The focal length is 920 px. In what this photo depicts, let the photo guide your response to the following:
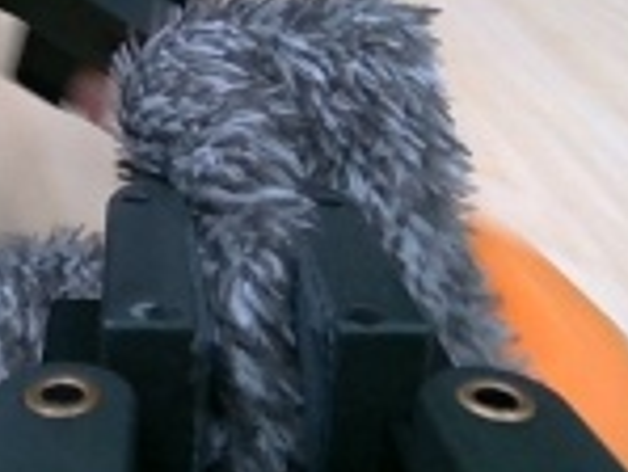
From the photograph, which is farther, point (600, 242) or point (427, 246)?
point (600, 242)

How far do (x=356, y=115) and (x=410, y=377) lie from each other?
0.04 m

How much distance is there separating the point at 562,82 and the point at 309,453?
322mm

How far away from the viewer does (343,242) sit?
0.288 feet

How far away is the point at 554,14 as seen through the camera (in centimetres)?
41.2

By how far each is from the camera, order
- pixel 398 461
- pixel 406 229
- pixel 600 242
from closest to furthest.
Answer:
pixel 398 461
pixel 406 229
pixel 600 242

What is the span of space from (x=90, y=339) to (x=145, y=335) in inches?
0.47

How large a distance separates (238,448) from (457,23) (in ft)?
1.12

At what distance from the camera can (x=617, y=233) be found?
323 mm

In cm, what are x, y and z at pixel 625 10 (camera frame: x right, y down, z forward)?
(13.1, -9.8, 42.2)

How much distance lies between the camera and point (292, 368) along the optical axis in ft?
0.28

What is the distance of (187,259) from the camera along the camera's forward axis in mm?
82

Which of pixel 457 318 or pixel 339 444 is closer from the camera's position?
pixel 339 444

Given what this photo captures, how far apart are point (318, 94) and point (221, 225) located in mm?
23

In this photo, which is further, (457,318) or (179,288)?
(457,318)

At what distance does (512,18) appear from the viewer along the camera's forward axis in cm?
40.7

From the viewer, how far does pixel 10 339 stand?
3.42 inches

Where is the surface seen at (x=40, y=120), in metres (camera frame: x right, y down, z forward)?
(-0.101, -0.043, 0.326)

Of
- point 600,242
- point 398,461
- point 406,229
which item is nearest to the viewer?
point 398,461

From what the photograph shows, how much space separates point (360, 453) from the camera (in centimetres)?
7.8

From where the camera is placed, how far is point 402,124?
11.1cm

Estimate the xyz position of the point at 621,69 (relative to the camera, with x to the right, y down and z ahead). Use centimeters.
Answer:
(11.9, -6.7, 38.9)
